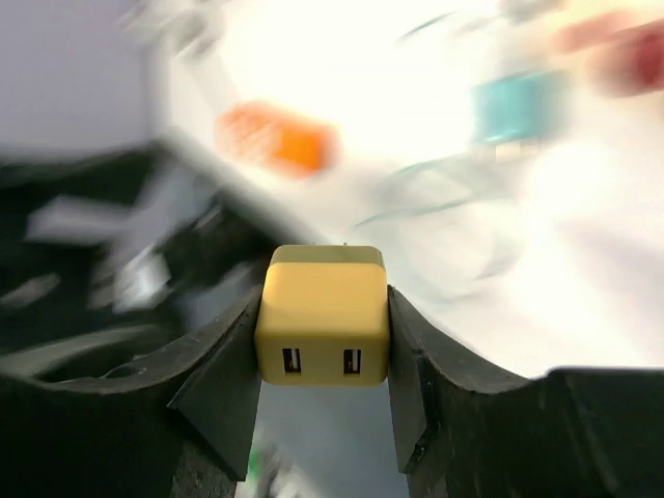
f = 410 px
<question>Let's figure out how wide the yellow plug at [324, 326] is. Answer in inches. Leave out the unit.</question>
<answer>1.5</answer>
